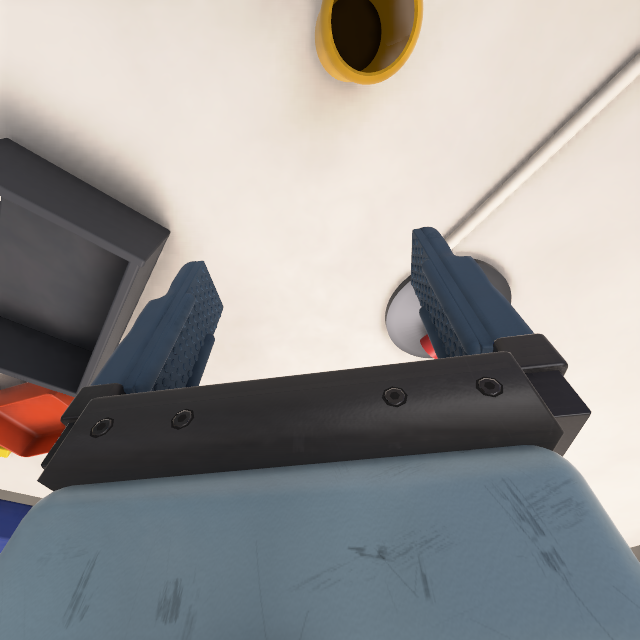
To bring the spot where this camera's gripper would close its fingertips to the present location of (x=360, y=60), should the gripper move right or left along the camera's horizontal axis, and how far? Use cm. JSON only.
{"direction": "right", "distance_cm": 3.0}

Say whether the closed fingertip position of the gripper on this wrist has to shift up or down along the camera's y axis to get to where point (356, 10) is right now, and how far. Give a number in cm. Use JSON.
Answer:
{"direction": "up", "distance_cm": 15.8}

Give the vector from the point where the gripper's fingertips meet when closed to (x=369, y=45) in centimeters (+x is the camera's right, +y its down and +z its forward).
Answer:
(3.5, -14.6, 4.4)

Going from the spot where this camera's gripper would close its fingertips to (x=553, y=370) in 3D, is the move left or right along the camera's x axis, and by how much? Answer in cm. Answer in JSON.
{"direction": "right", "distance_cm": 5.8}

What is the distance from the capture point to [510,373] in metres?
0.061

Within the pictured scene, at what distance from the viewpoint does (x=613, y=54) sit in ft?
0.663

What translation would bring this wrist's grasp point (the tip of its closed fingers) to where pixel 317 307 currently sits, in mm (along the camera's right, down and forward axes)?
(2, 11, 173)

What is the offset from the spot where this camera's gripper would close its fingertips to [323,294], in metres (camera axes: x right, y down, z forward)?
(0.008, -0.002, 0.163)

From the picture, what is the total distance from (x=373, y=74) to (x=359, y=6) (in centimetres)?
9.7

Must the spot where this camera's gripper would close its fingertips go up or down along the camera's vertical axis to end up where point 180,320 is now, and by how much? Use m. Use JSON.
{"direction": "down", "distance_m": 0.024}

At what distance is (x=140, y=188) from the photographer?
0.249 meters

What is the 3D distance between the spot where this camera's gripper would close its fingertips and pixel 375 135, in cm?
14.1

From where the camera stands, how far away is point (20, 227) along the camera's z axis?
26.7 centimetres

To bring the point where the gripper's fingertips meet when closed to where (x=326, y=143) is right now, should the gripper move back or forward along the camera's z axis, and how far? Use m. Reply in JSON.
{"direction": "forward", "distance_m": 0.080}

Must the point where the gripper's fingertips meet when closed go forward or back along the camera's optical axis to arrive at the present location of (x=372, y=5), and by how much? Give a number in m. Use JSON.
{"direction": "forward", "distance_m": 0.033}

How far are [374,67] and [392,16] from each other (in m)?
0.021

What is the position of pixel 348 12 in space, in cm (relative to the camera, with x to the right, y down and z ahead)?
(1.7, -18.1, 18.6)

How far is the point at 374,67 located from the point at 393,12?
0.022 metres

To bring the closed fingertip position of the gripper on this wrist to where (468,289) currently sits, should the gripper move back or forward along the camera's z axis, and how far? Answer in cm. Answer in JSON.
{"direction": "back", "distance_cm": 5.3}

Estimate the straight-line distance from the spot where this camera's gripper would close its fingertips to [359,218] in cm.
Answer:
13.6
